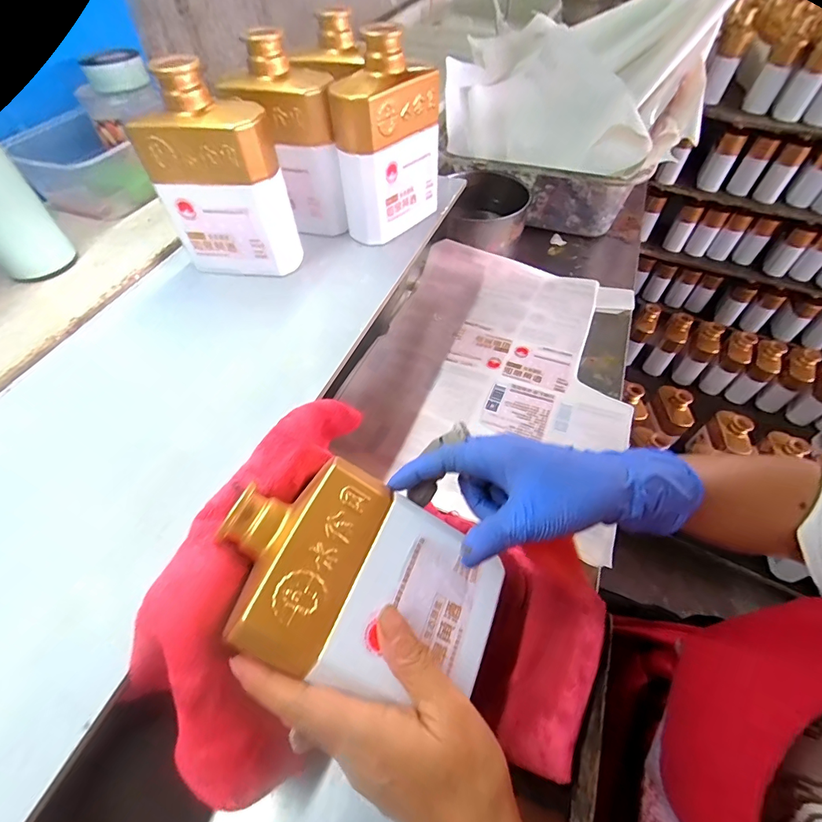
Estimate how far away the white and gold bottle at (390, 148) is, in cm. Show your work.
Edge pixels: (383, 23), (383, 245)
Real size ≈ 21.6 cm
Apparent size = 245 − 23 = 222 px
Focal length ≈ 430 px
Distance = focal length × real size / apparent size = 430 × 21.6 / 222 = 41.8 cm
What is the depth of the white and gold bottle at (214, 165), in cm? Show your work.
Edge pixels: (162, 57), (273, 276)
Real size ≈ 22.0 cm
Apparent size = √((273 − 162)² + (276 − 57)²) = 246 px
Distance = focal length × real size / apparent size = 430 × 22.0 / 246 = 38.5 cm
